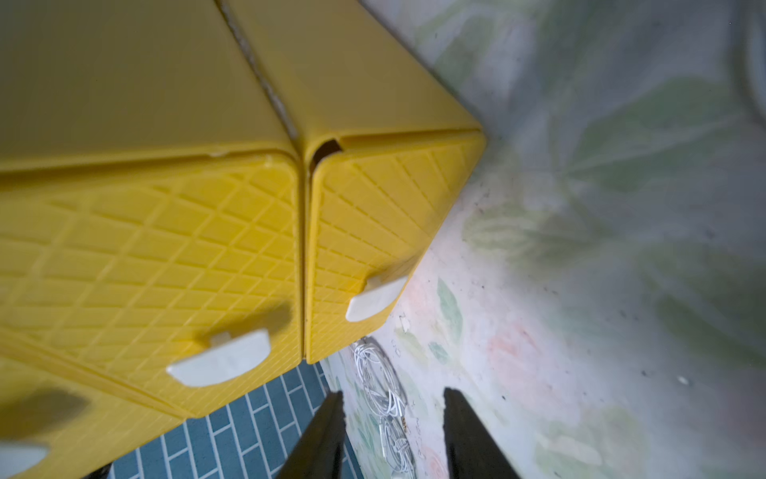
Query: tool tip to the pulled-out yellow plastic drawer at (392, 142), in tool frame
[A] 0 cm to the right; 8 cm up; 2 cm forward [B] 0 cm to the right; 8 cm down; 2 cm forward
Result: [A]
